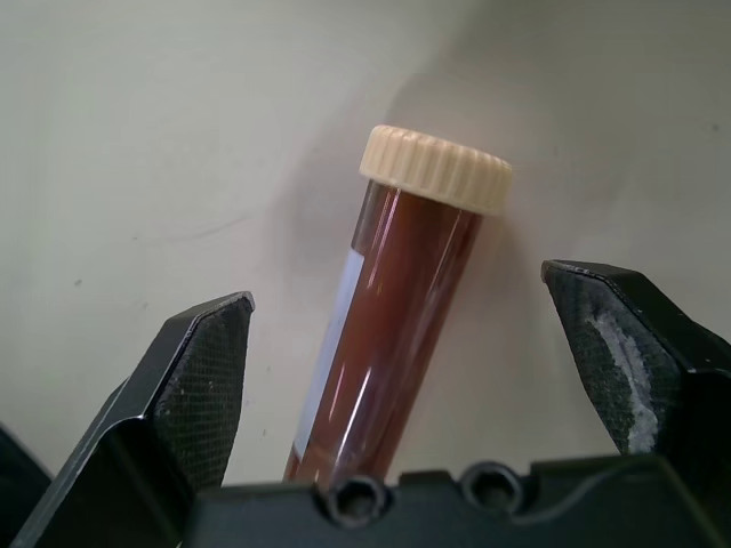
How much extra depth does pixel (391,393) have over pixel (584,272)? Answer in centimeters. -> Pixel (391,393) sits 3.0 cm further back.
Which is nearer to the camera, would you say: pixel (176,470) or pixel (613,195)? -> Pixel (176,470) is closest.
Camera distance of pixel (244,262)? Answer in centimeters. -> 14.5 cm, roughly.
